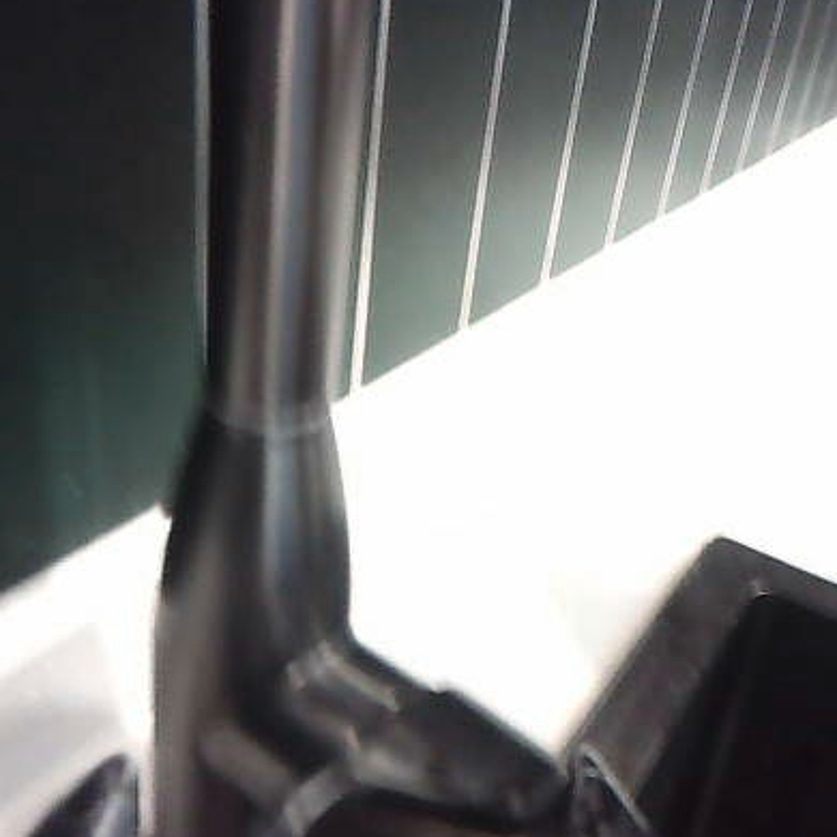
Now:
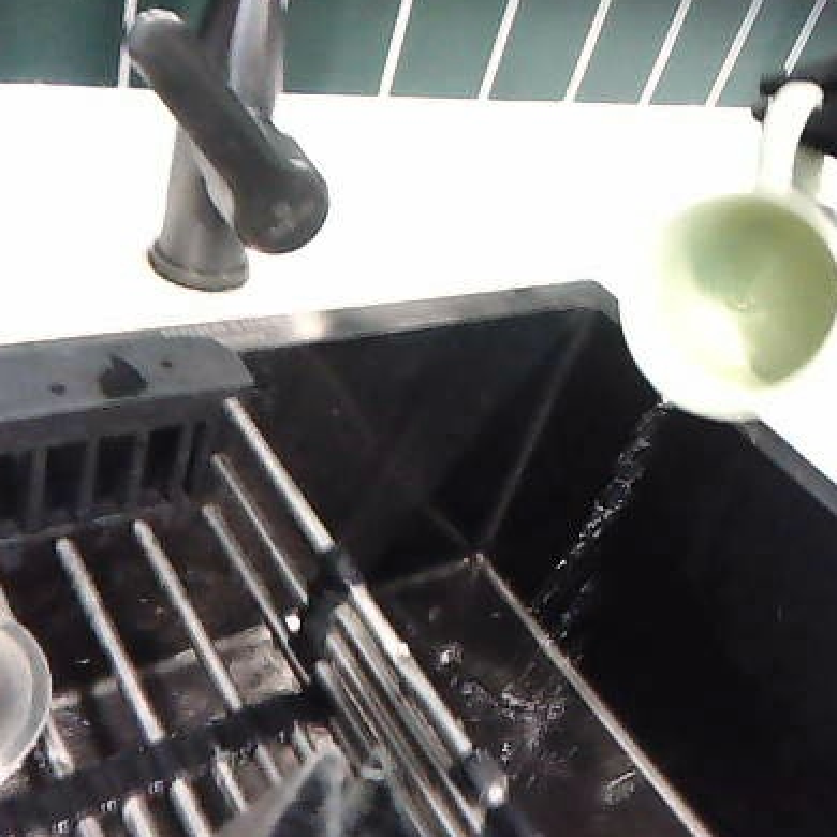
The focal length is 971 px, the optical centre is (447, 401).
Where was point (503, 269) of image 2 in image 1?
[614, 580]
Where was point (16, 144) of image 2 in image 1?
out of view
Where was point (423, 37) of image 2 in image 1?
[390, 291]
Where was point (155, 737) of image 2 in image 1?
out of view
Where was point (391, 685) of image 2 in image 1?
out of view
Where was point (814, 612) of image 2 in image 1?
out of view
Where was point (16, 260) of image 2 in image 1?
out of view
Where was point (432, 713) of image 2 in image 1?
out of view
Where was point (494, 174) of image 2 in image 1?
[495, 418]
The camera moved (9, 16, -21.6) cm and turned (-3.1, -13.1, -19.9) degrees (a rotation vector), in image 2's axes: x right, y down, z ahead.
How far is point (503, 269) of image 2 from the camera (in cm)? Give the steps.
In image 1: (614, 580)
Lens distortion: small
Corrected for the turn = (614, 580) rotated by (3.1, 13.1, 19.9) degrees = (781, 624)
Shift in y = 624 - 269 = 355 px
Pixels from centre = 624 - 401 = 223 px
Depth = (focal length · move down - pixels from centre · move ahead) / shift = (971 · 16 - 223 · (-21.6)) / 355 = (15536 - (-4816.8)) / 355 = 20352.8 / 355 = 57.3 cm
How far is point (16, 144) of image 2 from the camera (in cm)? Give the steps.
In image 1: out of view, so can't triangulate
Depth by eye ≈ 45.0 cm
